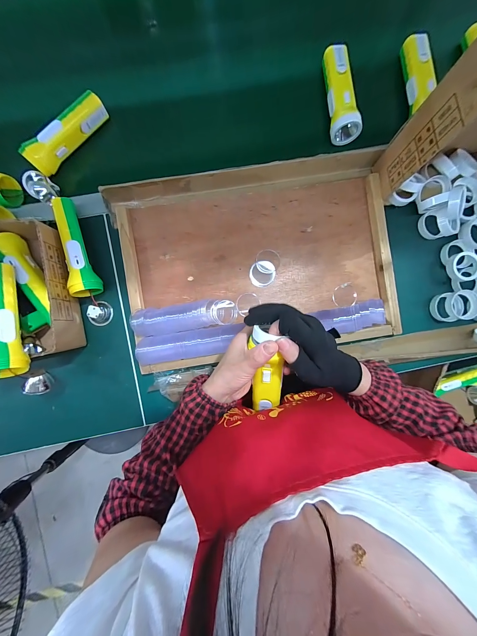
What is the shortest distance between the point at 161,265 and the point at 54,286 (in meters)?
0.17

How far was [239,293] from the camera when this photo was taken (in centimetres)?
43.8

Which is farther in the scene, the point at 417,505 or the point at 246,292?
the point at 246,292

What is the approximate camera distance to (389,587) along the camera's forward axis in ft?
0.46

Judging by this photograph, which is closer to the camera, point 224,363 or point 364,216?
point 224,363

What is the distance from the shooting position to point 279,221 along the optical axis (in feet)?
1.46

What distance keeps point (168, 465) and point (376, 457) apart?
0.24m

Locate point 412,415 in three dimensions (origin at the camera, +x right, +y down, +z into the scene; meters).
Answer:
(0.232, 0.130, 0.312)

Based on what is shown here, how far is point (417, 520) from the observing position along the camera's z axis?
167 millimetres

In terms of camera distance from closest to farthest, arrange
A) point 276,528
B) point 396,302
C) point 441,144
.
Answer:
point 276,528 < point 441,144 < point 396,302

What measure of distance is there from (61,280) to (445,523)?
1.733 feet

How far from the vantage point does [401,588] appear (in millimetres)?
138

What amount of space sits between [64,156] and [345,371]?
0.59m

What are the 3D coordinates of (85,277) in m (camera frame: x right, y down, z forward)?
(-0.255, -0.067, 0.389)

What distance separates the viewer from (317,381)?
0.28 meters

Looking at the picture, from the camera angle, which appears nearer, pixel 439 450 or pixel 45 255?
pixel 439 450

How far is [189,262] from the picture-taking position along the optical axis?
43.4cm

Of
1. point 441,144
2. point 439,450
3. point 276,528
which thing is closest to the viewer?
point 276,528

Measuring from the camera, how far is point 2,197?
39.9cm

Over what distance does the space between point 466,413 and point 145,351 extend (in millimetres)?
957

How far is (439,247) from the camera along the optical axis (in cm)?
45.6

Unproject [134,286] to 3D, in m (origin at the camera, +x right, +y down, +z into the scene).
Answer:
(-0.184, -0.056, 0.413)

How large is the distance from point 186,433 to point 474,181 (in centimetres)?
67.0
